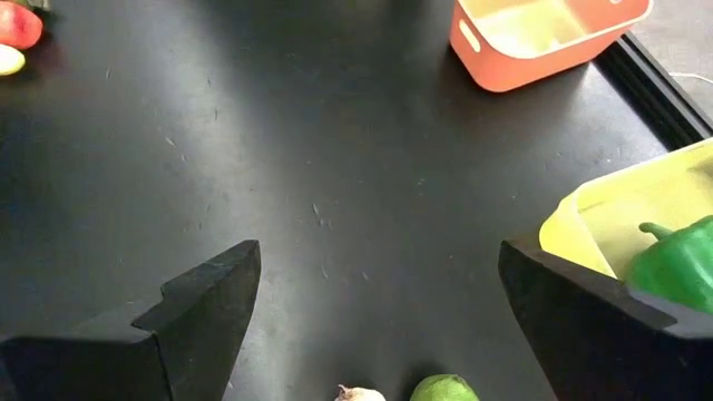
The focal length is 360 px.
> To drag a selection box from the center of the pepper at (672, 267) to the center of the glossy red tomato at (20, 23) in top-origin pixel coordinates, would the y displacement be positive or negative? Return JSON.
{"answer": "negative"}
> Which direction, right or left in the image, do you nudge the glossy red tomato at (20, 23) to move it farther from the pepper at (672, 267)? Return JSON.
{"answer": "left"}
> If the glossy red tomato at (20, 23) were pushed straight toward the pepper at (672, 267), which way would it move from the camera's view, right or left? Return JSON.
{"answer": "right"}
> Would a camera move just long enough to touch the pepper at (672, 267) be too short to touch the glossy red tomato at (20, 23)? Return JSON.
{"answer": "yes"}
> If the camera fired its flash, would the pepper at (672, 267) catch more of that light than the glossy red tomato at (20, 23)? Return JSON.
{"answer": "yes"}
